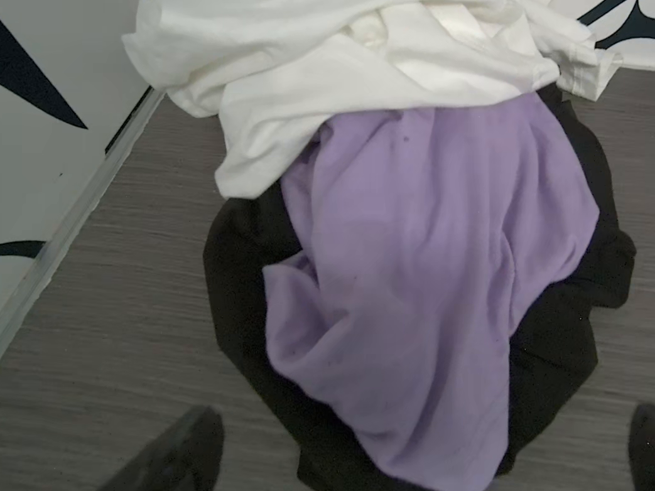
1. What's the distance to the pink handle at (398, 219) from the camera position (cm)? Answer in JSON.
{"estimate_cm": null}
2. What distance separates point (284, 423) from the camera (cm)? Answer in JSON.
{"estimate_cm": 22.0}
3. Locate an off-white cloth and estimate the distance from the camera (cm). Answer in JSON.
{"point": [323, 27], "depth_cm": 21.3}
